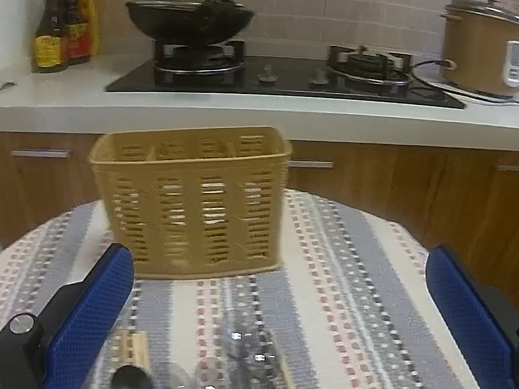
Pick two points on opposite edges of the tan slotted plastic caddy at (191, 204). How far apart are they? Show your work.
Real size ≈ 16.0 cm
Opposite edges: (188, 129), (195, 277)
Size in the image = sqrt((195 - 188)^2 + (277 - 129)^2) = 148 px
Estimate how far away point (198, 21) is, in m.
0.677
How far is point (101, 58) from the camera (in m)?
0.951
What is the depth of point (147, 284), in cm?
34.8
